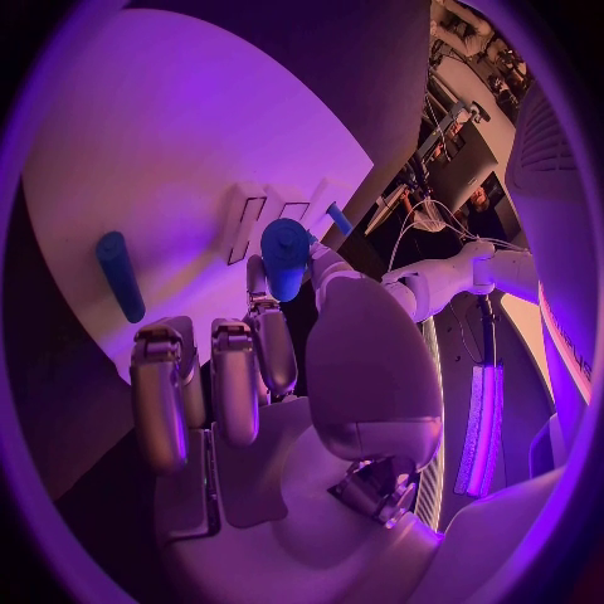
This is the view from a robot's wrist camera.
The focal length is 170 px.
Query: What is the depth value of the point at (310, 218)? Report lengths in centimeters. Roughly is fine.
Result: The point at (310, 218) sits about 20 centimeters away.
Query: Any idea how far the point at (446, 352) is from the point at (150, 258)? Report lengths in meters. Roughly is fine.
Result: Close to 3.03 meters.
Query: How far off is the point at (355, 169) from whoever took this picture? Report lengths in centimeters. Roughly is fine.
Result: It's 21 centimeters away.
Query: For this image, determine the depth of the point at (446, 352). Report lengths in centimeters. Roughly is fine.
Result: 191 centimeters.
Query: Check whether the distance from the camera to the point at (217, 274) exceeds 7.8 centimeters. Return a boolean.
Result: true
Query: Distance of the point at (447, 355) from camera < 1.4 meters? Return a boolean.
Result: false
